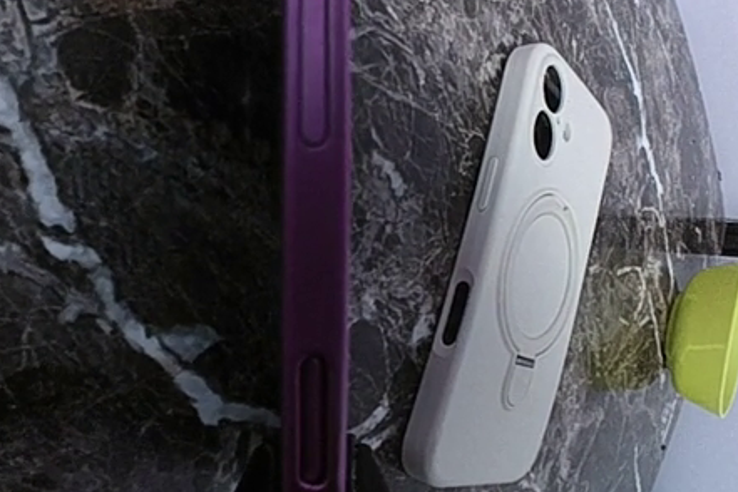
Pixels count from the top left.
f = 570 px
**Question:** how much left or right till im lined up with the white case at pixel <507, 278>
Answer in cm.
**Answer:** 6.0 cm to the right

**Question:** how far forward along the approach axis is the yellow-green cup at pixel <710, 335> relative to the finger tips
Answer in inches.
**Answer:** 6.3 in

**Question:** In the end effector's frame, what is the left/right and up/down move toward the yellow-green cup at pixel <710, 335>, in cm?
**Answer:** 25.4 cm to the right, then 13.0 cm down

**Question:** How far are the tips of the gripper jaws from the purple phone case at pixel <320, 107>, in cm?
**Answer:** 6.7 cm

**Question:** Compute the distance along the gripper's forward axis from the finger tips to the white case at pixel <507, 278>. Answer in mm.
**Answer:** 76 mm

